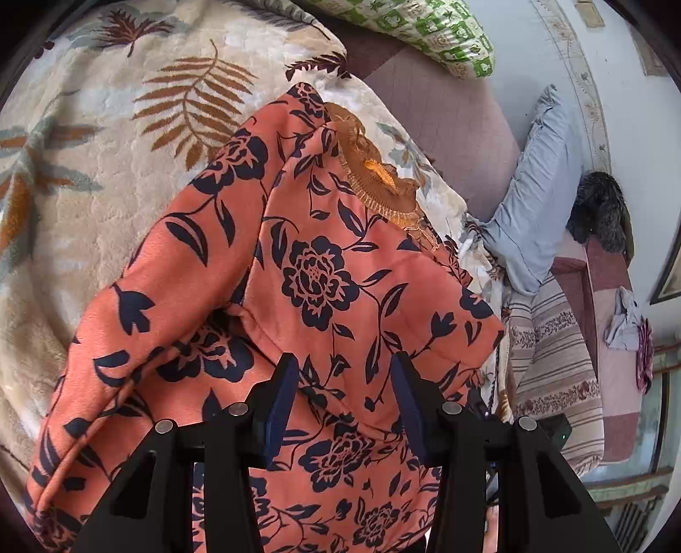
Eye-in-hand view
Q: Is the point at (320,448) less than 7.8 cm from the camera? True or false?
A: False.
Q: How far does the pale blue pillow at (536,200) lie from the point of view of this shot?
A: 53.5 cm.
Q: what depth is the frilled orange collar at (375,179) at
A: 31.0 cm.
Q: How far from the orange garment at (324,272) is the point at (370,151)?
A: 23.0 cm.
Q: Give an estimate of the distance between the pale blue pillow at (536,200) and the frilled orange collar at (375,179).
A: 54.2 cm.
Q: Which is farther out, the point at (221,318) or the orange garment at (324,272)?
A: The orange garment at (324,272).
